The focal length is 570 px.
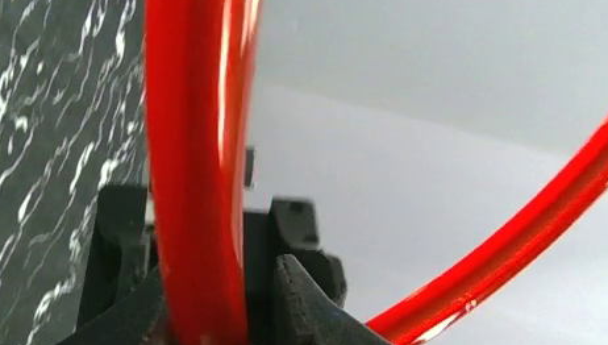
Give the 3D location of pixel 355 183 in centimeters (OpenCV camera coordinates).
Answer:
(7.6, 1.8, 87.3)

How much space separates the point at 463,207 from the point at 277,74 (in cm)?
35.1

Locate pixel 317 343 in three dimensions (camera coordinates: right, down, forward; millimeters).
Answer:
(2, 26, 86)

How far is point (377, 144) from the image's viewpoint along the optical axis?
893 millimetres

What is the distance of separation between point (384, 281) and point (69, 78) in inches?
20.47

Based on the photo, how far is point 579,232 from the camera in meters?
0.830

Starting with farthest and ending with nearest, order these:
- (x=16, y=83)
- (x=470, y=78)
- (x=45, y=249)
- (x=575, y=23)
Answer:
(x=470, y=78) → (x=575, y=23) → (x=45, y=249) → (x=16, y=83)

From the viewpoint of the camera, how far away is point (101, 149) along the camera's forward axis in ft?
1.891

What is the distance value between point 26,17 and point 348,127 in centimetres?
56.2

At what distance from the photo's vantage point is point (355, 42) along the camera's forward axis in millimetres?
781

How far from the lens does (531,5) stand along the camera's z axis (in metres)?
0.634

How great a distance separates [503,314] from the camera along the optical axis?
2.622 feet

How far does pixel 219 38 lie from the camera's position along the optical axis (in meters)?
0.082

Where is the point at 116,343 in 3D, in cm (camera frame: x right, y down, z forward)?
(-2.8, 2.6, 8.2)

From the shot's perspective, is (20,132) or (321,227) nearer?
(20,132)

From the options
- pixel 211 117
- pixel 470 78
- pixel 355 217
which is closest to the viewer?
pixel 211 117

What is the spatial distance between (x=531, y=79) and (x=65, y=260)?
59.6 centimetres

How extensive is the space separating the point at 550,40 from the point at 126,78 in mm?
470

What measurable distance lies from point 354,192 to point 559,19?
357 millimetres

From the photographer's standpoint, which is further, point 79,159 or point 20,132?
point 79,159

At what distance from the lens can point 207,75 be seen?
83mm

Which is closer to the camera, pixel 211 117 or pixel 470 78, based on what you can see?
pixel 211 117

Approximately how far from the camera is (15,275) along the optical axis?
48.7 centimetres
